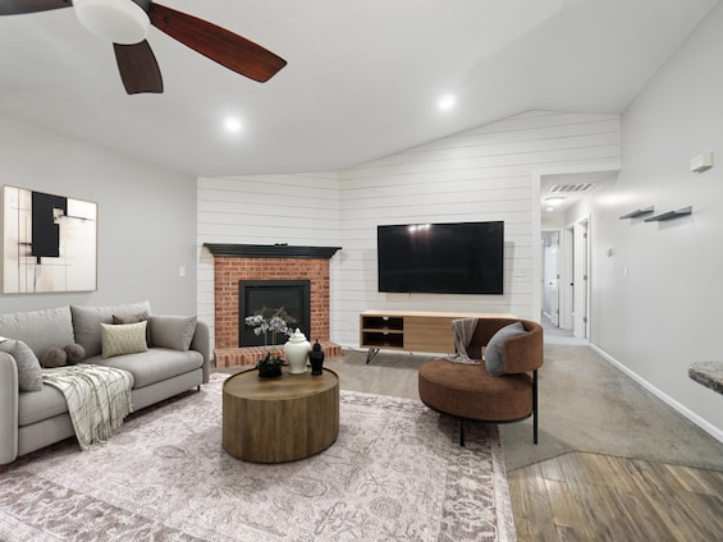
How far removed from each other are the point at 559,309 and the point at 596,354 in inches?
113

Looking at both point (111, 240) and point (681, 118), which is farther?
point (111, 240)

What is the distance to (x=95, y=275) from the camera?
3421 mm

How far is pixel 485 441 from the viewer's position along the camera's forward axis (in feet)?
7.74

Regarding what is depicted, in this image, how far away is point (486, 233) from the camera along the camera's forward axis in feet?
14.2

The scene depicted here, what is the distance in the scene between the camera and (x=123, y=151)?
12.1 ft

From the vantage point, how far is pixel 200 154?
12.9ft

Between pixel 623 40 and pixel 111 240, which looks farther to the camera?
pixel 111 240

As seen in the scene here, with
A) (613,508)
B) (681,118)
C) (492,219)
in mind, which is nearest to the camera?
(613,508)

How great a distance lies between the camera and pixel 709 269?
2.55 m

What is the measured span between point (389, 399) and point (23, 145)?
3.85 m

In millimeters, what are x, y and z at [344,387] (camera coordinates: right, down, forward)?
(-168, 1152, 3403)

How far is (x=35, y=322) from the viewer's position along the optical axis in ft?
8.53

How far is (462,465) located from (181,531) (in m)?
1.49

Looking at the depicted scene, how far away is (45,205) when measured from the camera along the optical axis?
2.98 m

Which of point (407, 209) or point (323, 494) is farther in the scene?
point (407, 209)

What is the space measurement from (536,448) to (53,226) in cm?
431

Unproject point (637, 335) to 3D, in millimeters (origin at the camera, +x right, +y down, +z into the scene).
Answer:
(2838, 665, 3659)

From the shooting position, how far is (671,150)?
10.1 feet

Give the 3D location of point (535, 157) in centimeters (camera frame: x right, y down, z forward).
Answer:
(216, -141, 439)

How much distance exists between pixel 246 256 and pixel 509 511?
4007mm

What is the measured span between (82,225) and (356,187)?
328 cm

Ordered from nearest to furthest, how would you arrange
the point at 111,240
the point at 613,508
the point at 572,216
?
the point at 613,508
the point at 111,240
the point at 572,216
